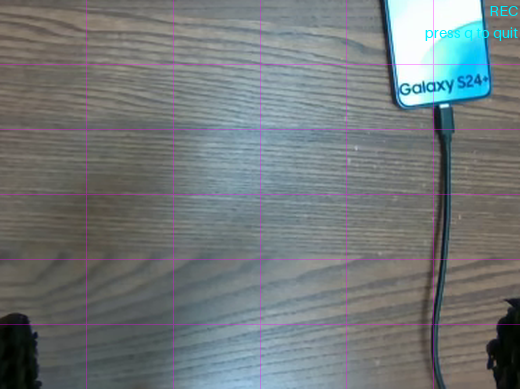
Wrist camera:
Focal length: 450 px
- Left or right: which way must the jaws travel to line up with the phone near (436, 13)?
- Right.
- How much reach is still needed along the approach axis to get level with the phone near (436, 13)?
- About 277 mm.
